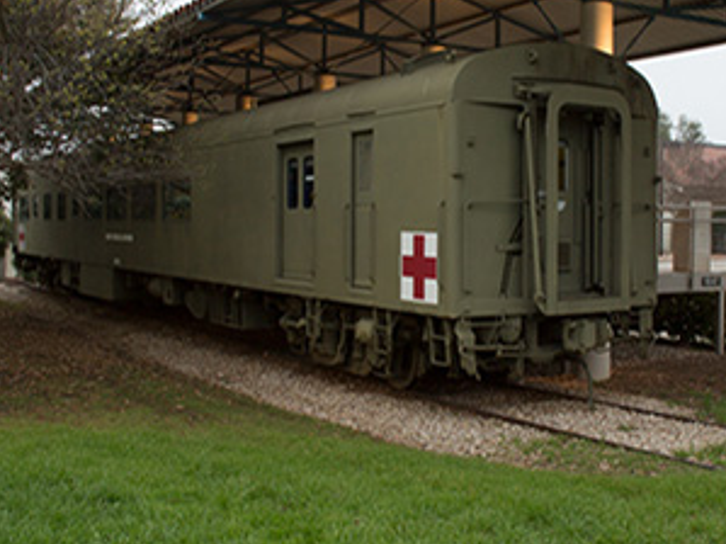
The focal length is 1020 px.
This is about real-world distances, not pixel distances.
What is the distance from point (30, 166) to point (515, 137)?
4.75 m

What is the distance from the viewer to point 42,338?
15316 mm

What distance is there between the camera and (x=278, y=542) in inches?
192

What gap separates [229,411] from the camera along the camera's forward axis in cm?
968

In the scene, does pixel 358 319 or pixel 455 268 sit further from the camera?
pixel 358 319

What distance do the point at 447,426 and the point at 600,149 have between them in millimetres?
3189

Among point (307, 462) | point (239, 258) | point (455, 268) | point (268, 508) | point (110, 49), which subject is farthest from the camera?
point (239, 258)

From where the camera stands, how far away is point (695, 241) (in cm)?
1320

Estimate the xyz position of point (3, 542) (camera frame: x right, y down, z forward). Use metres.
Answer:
(-1.64, 1.25, 4.94)

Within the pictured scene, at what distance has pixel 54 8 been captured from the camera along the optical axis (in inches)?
409

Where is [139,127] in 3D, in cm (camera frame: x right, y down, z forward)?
(-280, -184, 1319)

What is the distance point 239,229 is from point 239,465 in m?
7.37

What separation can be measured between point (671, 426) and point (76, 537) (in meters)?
5.64

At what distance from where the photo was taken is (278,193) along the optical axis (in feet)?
40.8

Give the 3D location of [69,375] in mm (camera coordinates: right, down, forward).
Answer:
(-3200, 1125, 11619)

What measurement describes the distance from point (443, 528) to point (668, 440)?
3784mm

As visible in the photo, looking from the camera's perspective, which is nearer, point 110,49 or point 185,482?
point 185,482

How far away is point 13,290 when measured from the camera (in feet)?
83.6

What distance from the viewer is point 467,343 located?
931 centimetres

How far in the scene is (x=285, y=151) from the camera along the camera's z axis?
12.6 meters

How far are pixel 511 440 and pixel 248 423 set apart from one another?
2239 millimetres

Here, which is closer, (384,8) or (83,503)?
(83,503)

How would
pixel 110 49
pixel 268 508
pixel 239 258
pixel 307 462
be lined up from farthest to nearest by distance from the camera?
1. pixel 239 258
2. pixel 110 49
3. pixel 307 462
4. pixel 268 508
